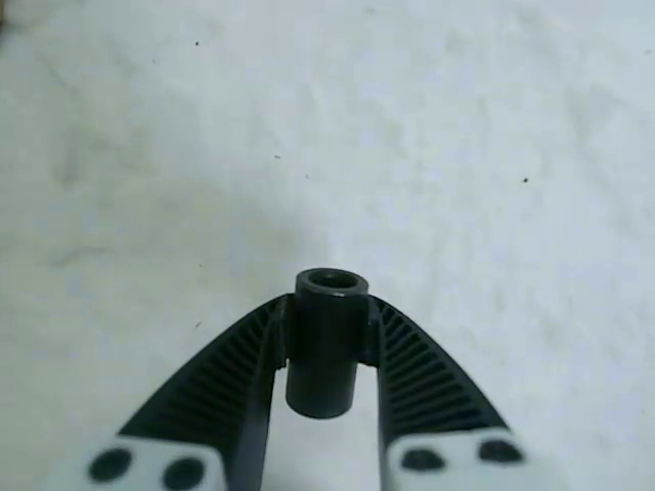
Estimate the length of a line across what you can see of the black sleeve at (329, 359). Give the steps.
Real span ≈ 4.0 cm
Opposite edges: (323, 418), (339, 270)
Span in the image = √((339 − 323)² + (418 − 270)²) = 149 px
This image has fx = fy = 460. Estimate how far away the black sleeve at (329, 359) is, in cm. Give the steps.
Depth = focal length × real span ÷ span in the image = 460 × 4.0 ÷ 149 = 12.3 cm
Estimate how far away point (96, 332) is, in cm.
15.8
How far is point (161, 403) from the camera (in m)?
0.089
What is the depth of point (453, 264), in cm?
14.9
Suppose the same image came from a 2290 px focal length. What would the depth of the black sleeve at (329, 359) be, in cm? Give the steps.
Depth = focal length × real span ÷ span in the image = 2290 × 4.0 ÷ 149 = 61.5 cm
